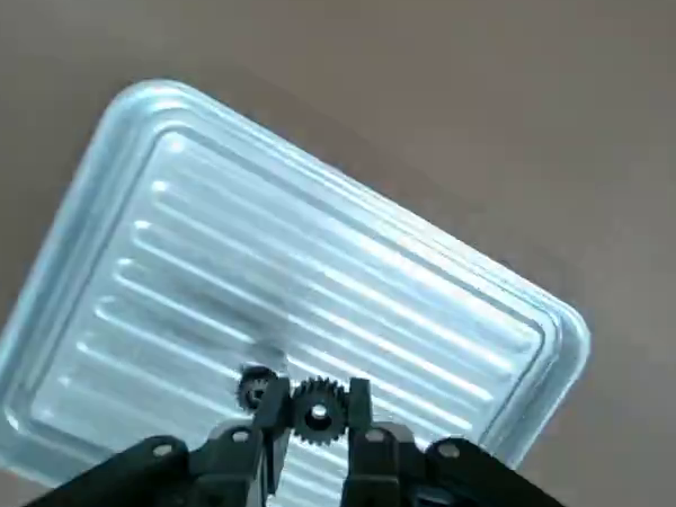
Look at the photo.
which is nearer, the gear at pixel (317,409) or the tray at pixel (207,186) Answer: the gear
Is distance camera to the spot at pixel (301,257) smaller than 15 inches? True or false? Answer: true
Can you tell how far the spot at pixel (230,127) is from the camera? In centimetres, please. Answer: around 19.1 centimetres
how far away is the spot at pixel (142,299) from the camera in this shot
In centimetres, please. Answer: around 20.7 centimetres
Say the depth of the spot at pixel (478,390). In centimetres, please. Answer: around 23.3 centimetres
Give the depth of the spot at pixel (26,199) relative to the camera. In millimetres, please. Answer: around 199 millimetres
